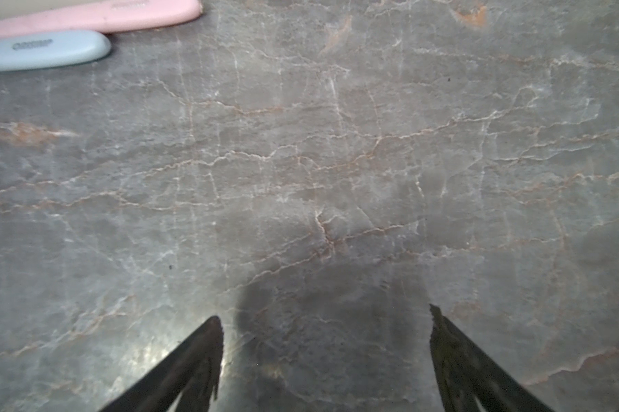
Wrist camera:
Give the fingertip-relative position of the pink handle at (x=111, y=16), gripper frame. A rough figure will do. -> 109 mm to the left, 113 mm up and 79 mm forward to reach the pink handle at (x=111, y=16).
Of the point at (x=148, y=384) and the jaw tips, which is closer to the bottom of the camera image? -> The point at (x=148, y=384) is closer to the bottom edge than the jaw tips.
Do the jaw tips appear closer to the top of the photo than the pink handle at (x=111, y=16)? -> No.
